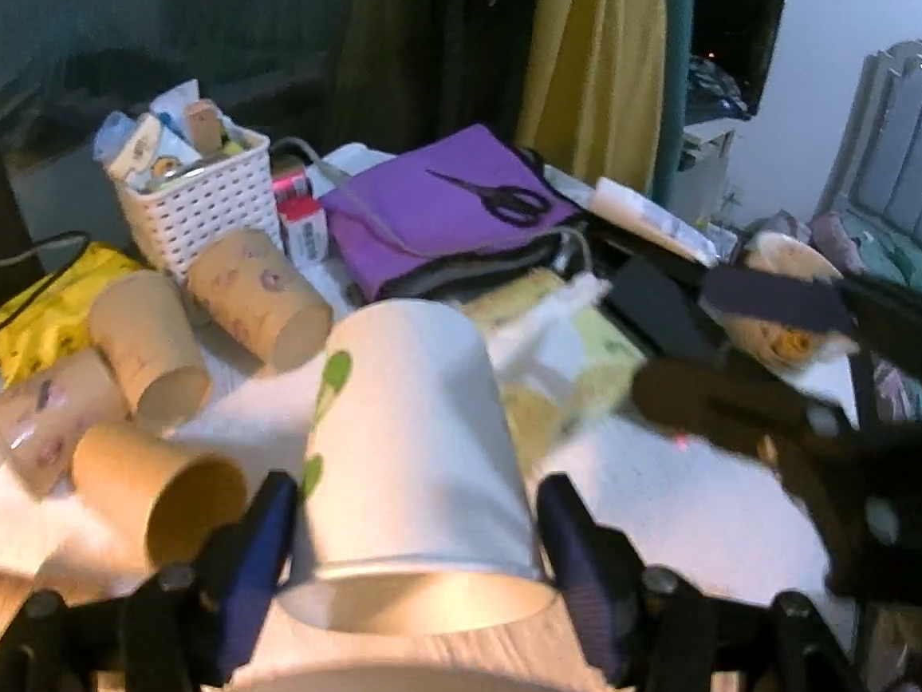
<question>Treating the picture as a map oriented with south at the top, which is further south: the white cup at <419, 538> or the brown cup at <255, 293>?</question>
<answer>the brown cup</answer>
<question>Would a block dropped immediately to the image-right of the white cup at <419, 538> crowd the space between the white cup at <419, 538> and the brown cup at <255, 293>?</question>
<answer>no</answer>
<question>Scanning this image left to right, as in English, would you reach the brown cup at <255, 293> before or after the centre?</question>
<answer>before</answer>
